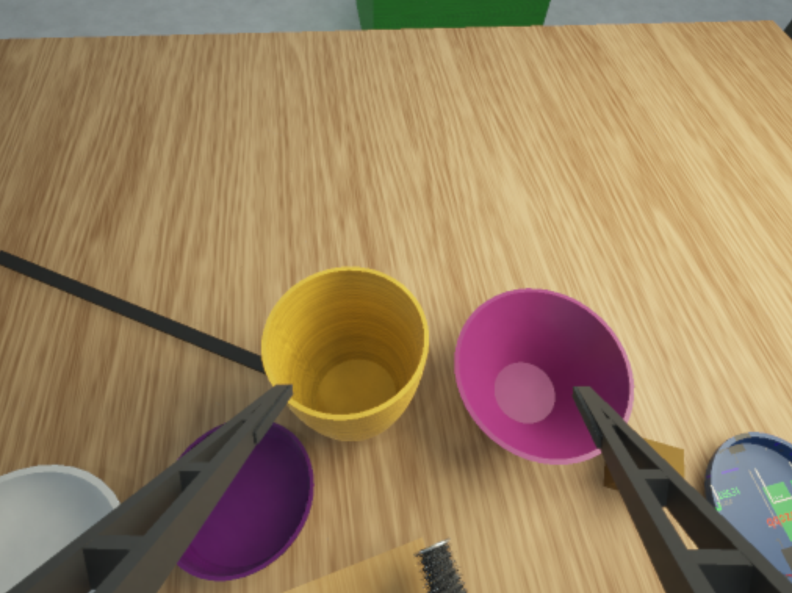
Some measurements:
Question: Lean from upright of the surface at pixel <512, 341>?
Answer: approx. 34 deg

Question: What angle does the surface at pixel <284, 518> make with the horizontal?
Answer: approx. 0 deg

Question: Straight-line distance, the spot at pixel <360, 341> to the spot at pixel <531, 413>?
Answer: approx. 4 in

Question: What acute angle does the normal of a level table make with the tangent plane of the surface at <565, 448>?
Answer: approx. 32 deg

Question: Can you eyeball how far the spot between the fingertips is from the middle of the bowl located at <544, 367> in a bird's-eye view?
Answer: approx. 3 in

